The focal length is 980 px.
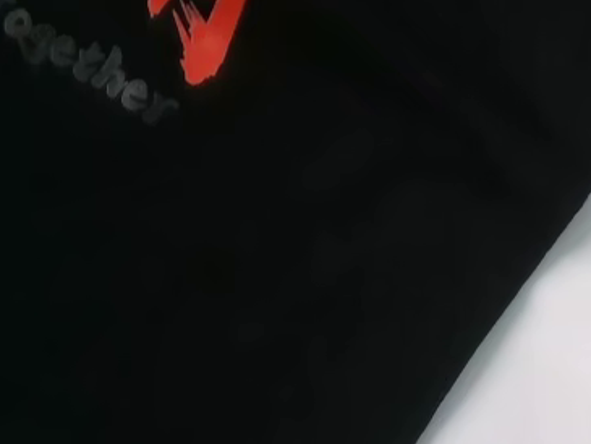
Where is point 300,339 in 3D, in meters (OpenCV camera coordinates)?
(0.002, 0.036, 0.300)

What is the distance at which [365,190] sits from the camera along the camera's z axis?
0.975ft

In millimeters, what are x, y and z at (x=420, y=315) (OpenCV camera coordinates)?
(38, 28, 297)

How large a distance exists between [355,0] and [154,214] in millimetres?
90

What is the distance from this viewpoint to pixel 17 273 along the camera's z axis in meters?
0.310

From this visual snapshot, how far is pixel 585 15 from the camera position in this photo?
28.8 cm

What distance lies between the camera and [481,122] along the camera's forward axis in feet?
0.960

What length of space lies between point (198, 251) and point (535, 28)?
0.399 feet

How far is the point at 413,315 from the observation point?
0.297 meters

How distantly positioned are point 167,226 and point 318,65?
6.7 centimetres

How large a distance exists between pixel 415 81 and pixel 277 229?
0.061 meters

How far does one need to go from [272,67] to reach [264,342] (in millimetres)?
84

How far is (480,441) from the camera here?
0.300 m

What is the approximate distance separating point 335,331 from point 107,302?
7.1 centimetres

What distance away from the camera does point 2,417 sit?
310 millimetres

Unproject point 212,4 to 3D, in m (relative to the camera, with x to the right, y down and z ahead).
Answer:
(-0.025, -0.067, 0.303)

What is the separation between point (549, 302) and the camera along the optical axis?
294 mm

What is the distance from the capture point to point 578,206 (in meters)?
0.291
